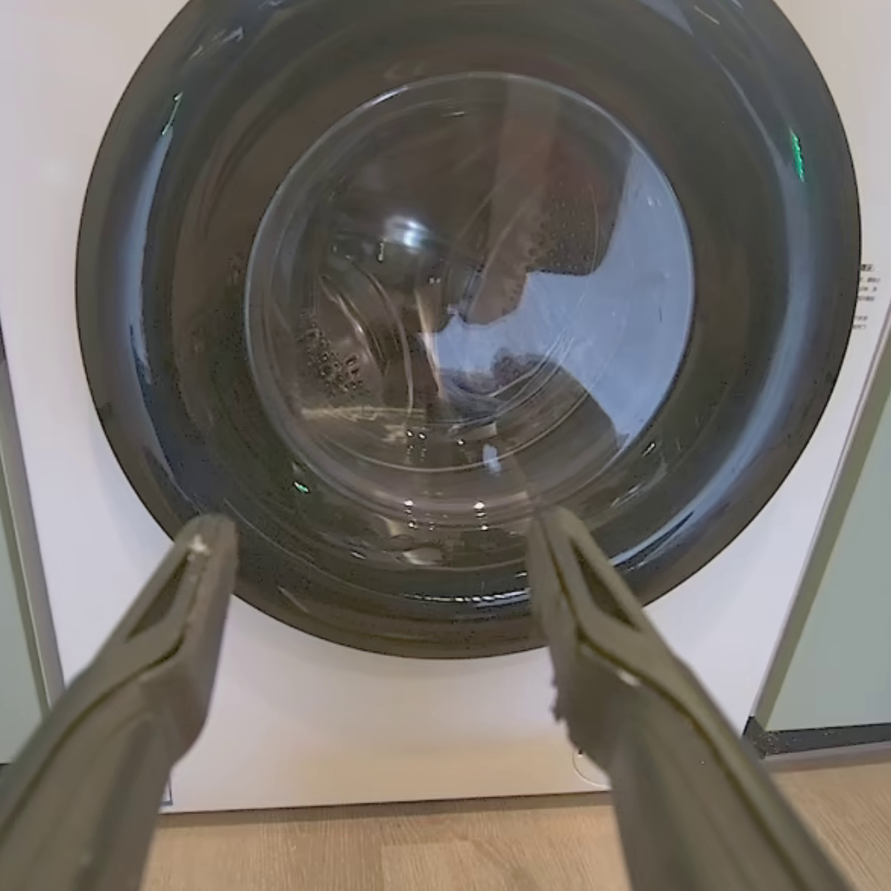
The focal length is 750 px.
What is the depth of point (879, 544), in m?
0.640
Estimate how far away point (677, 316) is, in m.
0.506
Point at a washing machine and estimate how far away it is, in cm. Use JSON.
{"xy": [454, 182], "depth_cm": 47.1}
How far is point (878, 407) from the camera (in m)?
0.581
